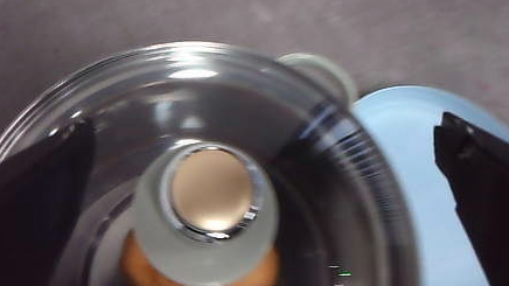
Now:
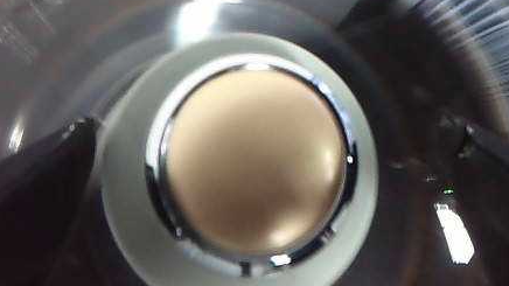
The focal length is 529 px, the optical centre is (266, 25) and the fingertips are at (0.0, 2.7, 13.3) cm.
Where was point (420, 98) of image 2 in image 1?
[322, 206]
